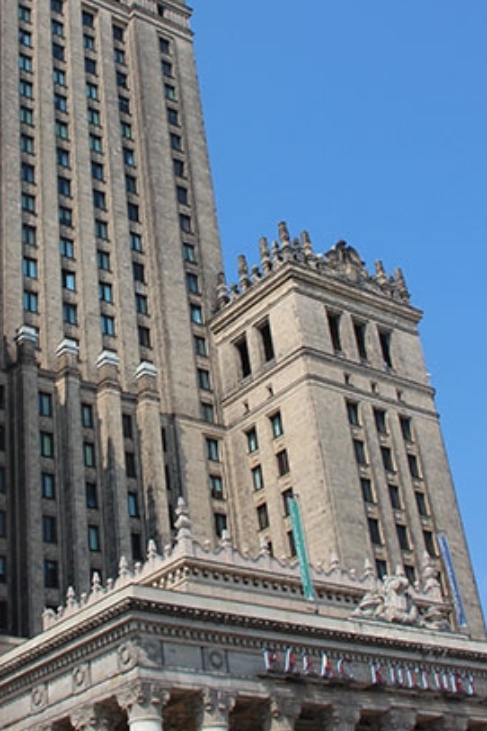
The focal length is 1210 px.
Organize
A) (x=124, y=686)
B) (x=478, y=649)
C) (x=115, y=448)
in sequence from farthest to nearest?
(x=115, y=448) → (x=478, y=649) → (x=124, y=686)

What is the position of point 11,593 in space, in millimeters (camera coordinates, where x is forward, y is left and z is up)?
(66393, 12545, -12281)

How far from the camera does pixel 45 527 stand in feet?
227

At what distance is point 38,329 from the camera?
76.2m

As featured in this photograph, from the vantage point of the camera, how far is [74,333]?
257ft

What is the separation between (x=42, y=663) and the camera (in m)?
49.8

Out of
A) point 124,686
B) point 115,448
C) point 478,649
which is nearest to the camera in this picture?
point 124,686

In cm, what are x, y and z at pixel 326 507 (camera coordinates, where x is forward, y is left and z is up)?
(7462, -490, -843)

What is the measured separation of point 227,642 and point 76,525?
22838 mm

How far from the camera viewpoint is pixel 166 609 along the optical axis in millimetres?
46739

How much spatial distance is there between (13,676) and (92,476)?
22.6 metres

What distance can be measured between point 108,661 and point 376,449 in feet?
119

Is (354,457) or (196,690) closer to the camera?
(196,690)

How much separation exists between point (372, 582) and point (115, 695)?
22.2 metres

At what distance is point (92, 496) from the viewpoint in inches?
2856

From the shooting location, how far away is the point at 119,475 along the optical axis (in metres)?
73.6

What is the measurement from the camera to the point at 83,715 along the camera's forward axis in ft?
155

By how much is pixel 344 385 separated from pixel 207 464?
408 inches

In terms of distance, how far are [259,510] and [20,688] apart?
2966 centimetres

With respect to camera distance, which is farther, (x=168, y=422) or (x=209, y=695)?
(x=168, y=422)

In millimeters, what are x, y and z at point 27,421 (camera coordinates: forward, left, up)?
(70901, 12596, -3257)

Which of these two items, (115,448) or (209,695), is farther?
(115,448)

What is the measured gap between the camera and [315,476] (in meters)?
75.8
